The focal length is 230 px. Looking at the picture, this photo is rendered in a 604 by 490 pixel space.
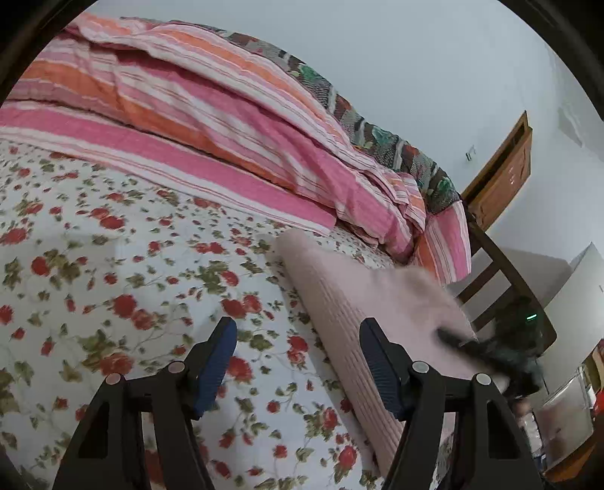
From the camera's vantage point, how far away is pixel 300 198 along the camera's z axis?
0.45m

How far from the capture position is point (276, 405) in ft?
0.45

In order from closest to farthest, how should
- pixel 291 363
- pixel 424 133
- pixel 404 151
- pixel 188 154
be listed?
pixel 291 363 → pixel 188 154 → pixel 404 151 → pixel 424 133

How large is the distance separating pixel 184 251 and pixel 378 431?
0.765ft

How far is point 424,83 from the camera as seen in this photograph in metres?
0.60

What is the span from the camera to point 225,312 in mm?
184

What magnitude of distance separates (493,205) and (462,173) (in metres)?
0.57

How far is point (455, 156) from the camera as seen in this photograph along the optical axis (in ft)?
3.22

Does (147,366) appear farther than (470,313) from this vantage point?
No

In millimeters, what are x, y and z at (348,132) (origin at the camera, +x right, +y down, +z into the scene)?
(132, -336, 526)

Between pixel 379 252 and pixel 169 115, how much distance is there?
0.61 meters

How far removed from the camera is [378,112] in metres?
0.66

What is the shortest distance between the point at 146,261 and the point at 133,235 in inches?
1.36

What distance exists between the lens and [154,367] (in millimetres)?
109

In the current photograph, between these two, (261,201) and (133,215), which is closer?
(133,215)

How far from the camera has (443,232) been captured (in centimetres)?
57.9

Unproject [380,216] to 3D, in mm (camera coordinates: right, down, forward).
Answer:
(199, -110, 528)

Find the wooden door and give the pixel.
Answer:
(502, 177)
